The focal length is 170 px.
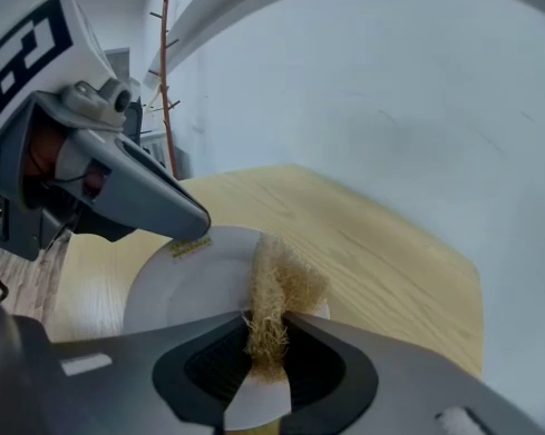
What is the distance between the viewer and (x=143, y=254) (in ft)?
0.58

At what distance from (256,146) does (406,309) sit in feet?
2.21

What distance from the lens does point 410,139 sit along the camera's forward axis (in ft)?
0.90

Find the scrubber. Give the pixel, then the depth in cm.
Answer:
[275,280], 10.8 cm

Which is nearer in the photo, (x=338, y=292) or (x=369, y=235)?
(x=338, y=292)

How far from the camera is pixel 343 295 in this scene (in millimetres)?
165

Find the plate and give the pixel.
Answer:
(184, 280)

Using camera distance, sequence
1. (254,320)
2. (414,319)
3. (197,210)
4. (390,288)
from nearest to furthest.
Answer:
(254,320) → (197,210) → (414,319) → (390,288)

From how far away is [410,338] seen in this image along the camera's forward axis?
0.12 metres

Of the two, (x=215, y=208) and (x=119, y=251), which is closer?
(x=119, y=251)

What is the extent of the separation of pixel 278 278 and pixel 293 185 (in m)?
0.30

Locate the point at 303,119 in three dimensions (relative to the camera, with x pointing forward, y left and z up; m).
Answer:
(0.456, -0.091, 0.288)

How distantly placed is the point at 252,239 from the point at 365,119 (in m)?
0.39

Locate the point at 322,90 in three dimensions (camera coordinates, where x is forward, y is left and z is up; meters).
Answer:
(0.381, -0.131, 0.336)

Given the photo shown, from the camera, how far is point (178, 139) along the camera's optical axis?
56.26 inches

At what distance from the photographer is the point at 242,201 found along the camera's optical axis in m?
0.31

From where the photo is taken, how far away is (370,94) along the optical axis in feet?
0.99

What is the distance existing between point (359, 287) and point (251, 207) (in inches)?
8.26

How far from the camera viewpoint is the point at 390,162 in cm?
32.0
